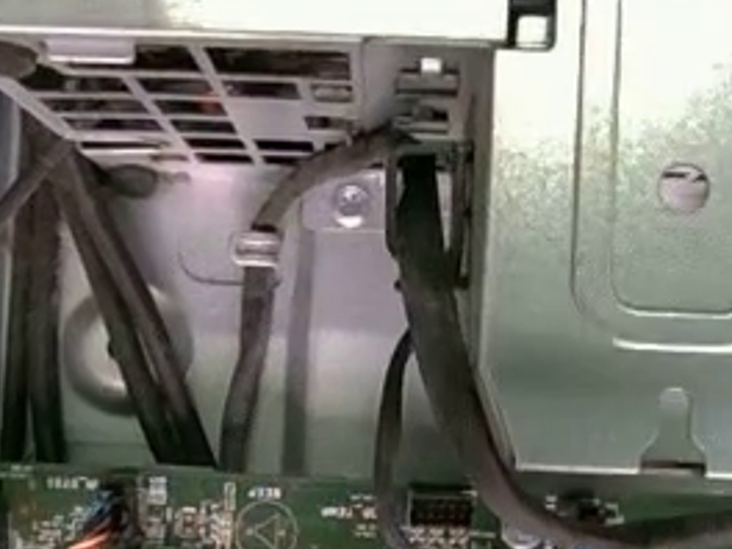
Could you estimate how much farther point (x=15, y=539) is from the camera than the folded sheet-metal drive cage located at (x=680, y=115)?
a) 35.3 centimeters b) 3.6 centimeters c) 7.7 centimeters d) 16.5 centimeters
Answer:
c)
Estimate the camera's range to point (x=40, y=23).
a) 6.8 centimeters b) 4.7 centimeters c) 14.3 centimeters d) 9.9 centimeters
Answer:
c)
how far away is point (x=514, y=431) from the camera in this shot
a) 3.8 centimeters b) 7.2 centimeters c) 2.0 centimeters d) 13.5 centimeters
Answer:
d)
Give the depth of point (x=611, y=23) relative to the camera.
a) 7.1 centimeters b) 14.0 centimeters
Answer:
b)
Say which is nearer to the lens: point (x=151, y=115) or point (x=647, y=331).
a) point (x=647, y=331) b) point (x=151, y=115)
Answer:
a)
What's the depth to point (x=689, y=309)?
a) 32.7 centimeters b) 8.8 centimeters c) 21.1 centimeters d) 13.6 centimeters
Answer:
d)
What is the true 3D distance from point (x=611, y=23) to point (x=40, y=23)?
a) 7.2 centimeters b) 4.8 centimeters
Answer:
a)
